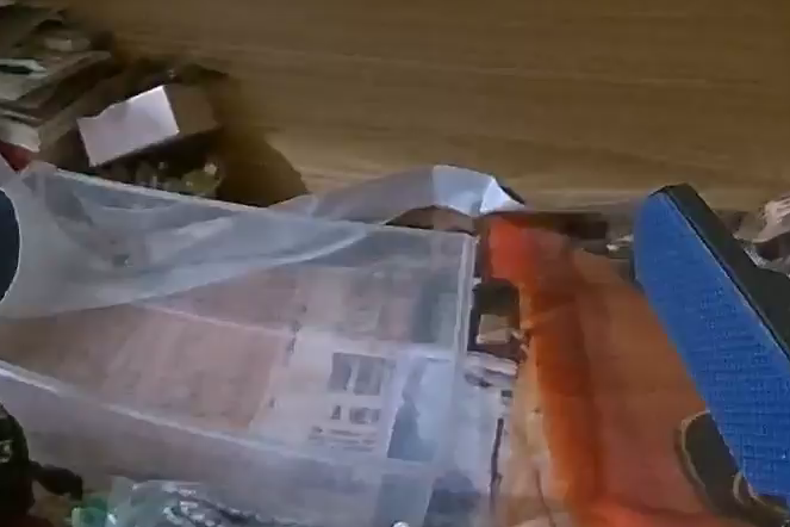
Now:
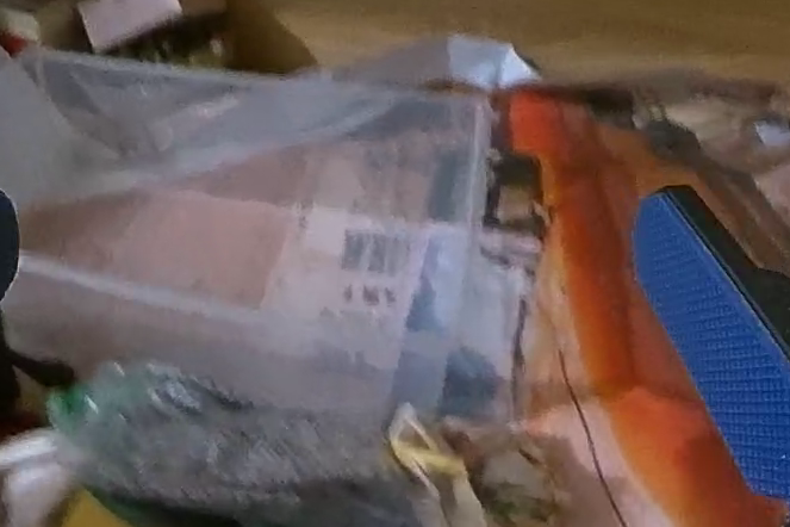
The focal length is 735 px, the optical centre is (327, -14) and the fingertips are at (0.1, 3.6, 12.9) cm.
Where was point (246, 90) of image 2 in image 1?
[238, 214]
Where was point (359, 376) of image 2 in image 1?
[346, 490]
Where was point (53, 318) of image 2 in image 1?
[55, 428]
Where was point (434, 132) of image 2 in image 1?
[417, 257]
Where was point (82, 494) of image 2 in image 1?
out of view
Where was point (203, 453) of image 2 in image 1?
out of view
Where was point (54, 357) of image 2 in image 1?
[58, 464]
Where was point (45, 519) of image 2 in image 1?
out of view
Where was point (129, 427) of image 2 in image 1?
out of view
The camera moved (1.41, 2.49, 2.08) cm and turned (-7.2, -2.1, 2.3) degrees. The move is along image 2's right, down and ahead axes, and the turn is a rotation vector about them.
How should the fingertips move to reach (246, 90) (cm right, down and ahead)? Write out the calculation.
In image 1: (238, 214)
Lens distortion: too large to triangulate
Depth ≈ 37.8 cm
Right of the camera = (x - centre x) × depth / focal length = (246 - 327) × 37.8 / 735 = -4.2 cm
Down from the camera = (y - centre y) × depth / focal length = (90 - (-14)) × 37.8 / 735 = 5.3 cm
From the fingertips = (right, down, depth) - fingertips = (-4.2, 5.3, 37.8) - (0.1, 3.6, 12.9) = (-4.3, 1.7, 24.9) cm
Would the fingertips close on that exact spot? no
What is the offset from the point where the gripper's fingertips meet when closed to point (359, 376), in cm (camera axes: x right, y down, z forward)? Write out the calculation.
In image 1: (346, 490)
Lens distortion: too large to triangulate
Depth ≈ 22.1 cm
Right of the camera ≈ 1.1 cm
Down from the camera ≈ 13.0 cm
From the fingertips = (right, down, depth) - fingertips = (1.1, 13.0, 22.1) - (0.1, 3.6, 12.9) = (1.0, 9.4, 9.2) cm
Would the fingertips close on that exact spot? no
